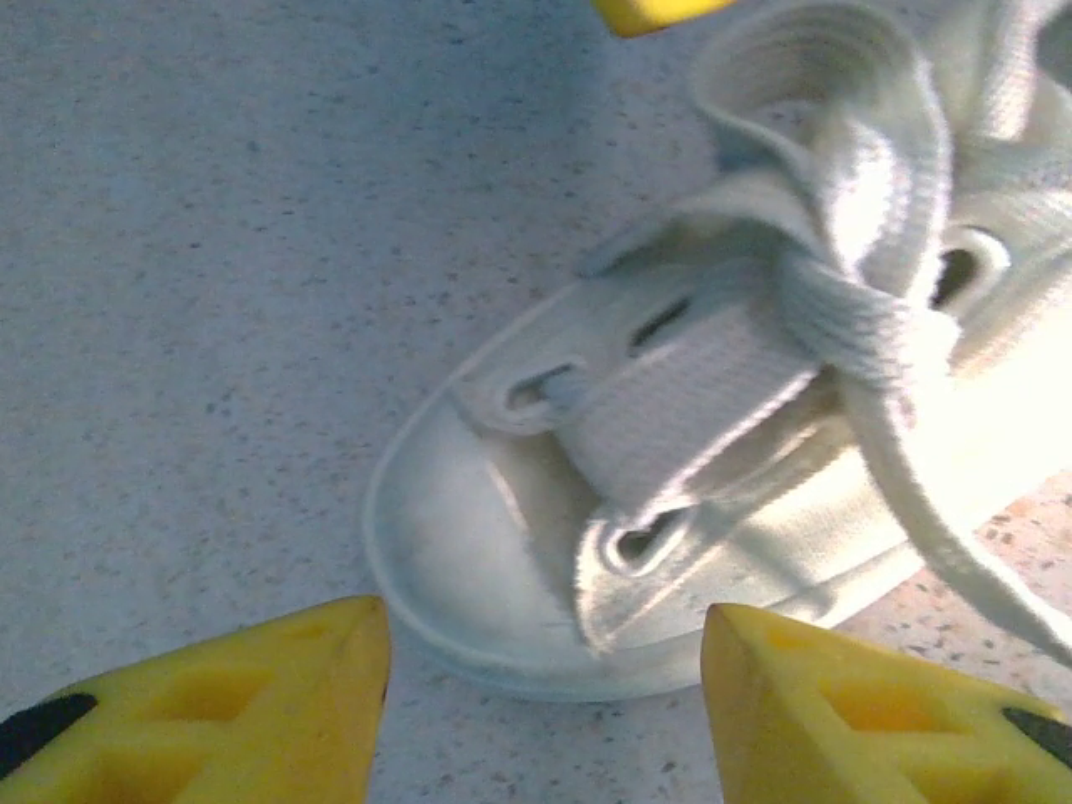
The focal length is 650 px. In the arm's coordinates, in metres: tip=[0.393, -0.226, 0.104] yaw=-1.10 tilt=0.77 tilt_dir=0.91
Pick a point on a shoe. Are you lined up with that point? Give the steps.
Shoe: at (754, 453)
Spot straight below the gripper: (629, 612)
Gap right in the image ≈ 0.027 m
Gap up in the image ≈ 0.030 m
Image right, in the arm's axes = (cos(yaw), sin(yaw)) = (cos(-1.10), sin(-1.10)) = (0.454, -0.891)
Image up, in the arm's axes = (-sin(yaw), cos(yaw)) = (0.891, 0.454)
Move = gap right × image right + gap up × image up = 0.027 × (0.454, -0.891) + 0.030 × (0.891, 0.454) = (0.039, -0.010) m
Target = tip + move = (0.393, -0.226) + (0.039, -0.010) = (0.432, -0.236) m
Distance to move = √(0.039² + (-0.010)²) = 0.040 m
Lined up (within 0.02 m)? 0.040 ≥ 0.02, so no
